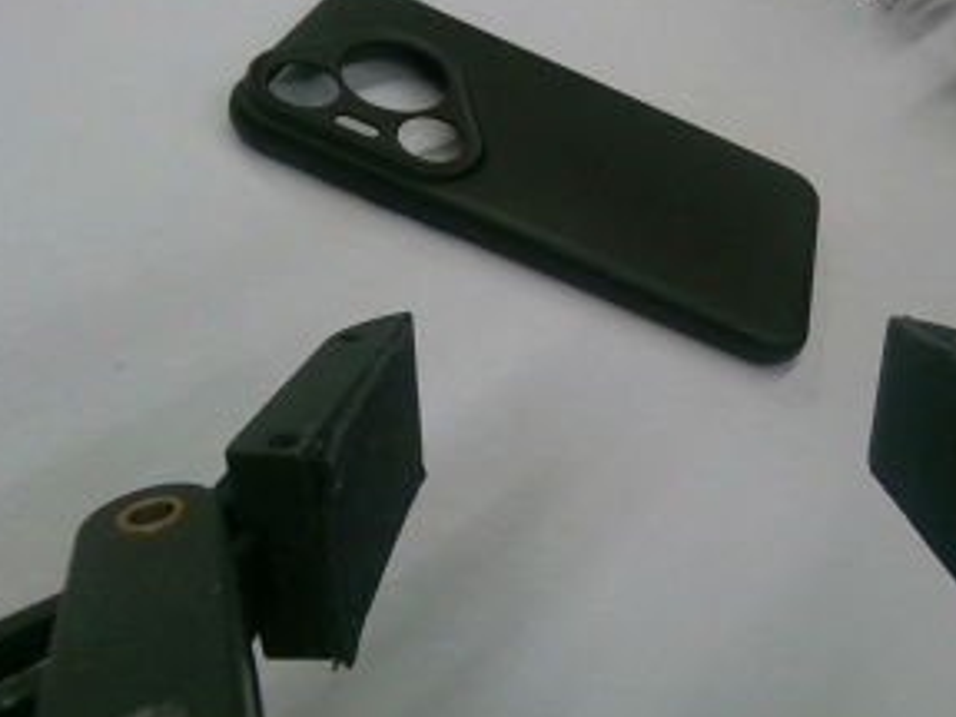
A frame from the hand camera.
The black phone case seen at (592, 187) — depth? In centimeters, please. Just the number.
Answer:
20.2
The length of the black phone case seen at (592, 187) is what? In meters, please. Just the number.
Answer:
0.161
